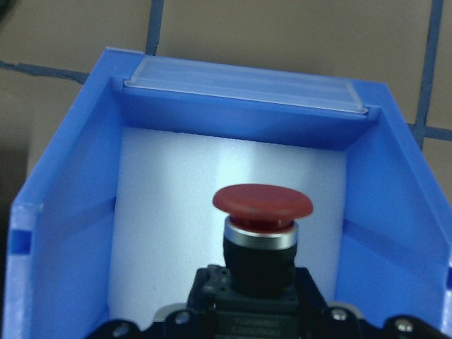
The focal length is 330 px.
**For this image, determine the depth of the red-capped button.**
approximately 131mm

